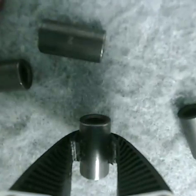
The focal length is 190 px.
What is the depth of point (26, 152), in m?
0.133
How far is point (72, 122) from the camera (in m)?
0.128
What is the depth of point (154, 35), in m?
0.110
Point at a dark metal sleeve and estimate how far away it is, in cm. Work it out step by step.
Position in the image: (94, 146)
Edges: (80, 147), (111, 147)
Size in the image = 111 − 80 = 31 px
Physical size ≈ 1.8 cm
Depth = focal length × physical size ÷ size in the image = 190 × 1.8 ÷ 31 = 11.0 cm
